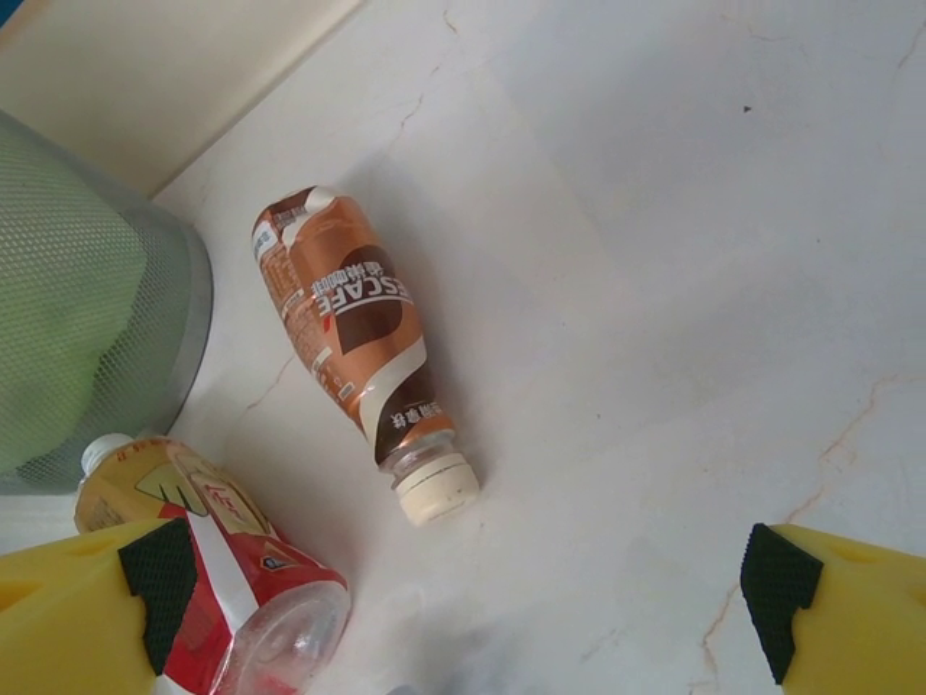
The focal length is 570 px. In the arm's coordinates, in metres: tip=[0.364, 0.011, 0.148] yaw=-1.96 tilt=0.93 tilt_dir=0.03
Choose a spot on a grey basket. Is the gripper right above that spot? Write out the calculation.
Grey basket: at (104, 275)
Where the gripper would land: (645, 553)
Error right in the image: about -0.255 m
Error up in the image: about 0.141 m
Image right, in the arm's axes = (cos(yaw), sin(yaw)) = (cos(-1.96), sin(-1.96)) = (-0.379, -0.925)
Image up, in the arm's axes = (-sin(yaw), cos(yaw)) = (0.925, -0.379)
Move = error right * image right + error up * image up = -0.255 * (-0.379, -0.925) + 0.141 * (0.925, -0.379) = (0.227, 0.182) m
Goal = tip + move = (0.364, 0.011) + (0.227, 0.182) = (0.591, 0.193) m
Distance to move = sqrt(0.227^2 + 0.182^2) = 0.291 m
Lined up (within 0.02 m)? 0.291 >= 0.02, so no
